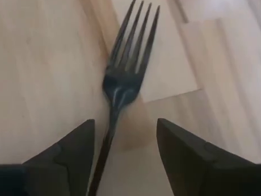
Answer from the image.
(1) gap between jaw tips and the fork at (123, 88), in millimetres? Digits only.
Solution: 22
